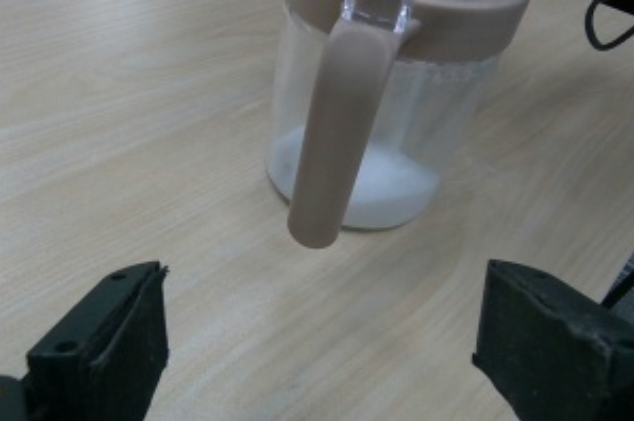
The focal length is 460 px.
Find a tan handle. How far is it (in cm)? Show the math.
Position in the image: (360, 47)
Edges: (308, 125), (366, 144)
Apparent span = √((366 - 308)² + (144 - 125)²) = 61 px
True span ≈ 1.7 cm
Distance from the camera = focal length · true span / apparent span = 460 · 1.7 / 61 = 12.8 cm
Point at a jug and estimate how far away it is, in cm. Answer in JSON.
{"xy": [386, 60], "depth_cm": 11.8}
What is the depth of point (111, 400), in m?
0.072
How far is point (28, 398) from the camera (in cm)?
6.7
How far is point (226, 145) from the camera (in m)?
0.227
